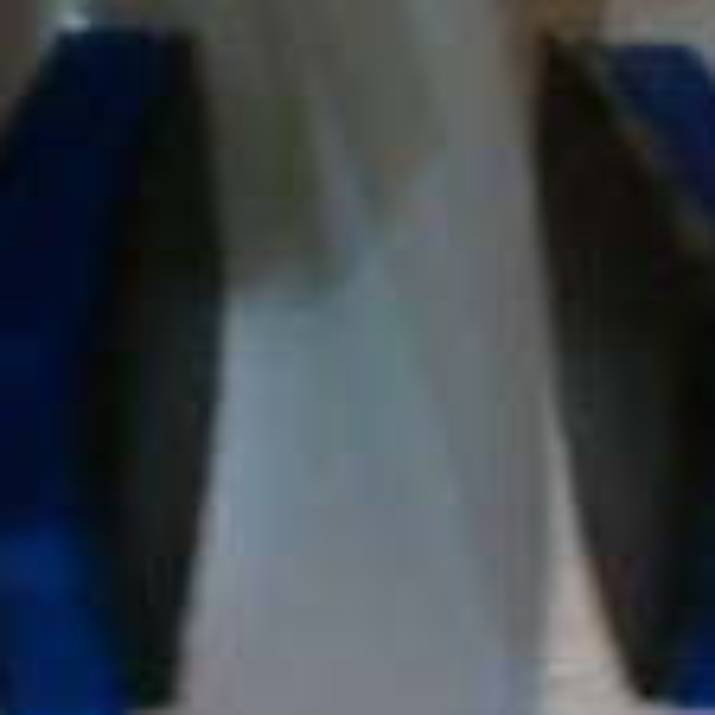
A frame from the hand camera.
Question: What's the distance to pixel 328,564 from the camera position?
Answer: approx. 110 millimetres

Question: Depth estimate for pixel 513,609, please.
Answer: approx. 112 millimetres

Question: How far is pixel 430,367 located from pixel 316,450?
Answer: approx. 17 millimetres

Question: distance camera pixel 577,679
Answer: approx. 118 millimetres

Question: How far apart are pixel 271,558 and pixel 328,564 in real space, point to point?
Answer: approx. 8 millimetres

Question: How far does the camera sit from pixel 316,450?
Answer: approx. 104 millimetres

Question: what is distance of pixel 309,488 to the camera
Answer: approx. 105 millimetres

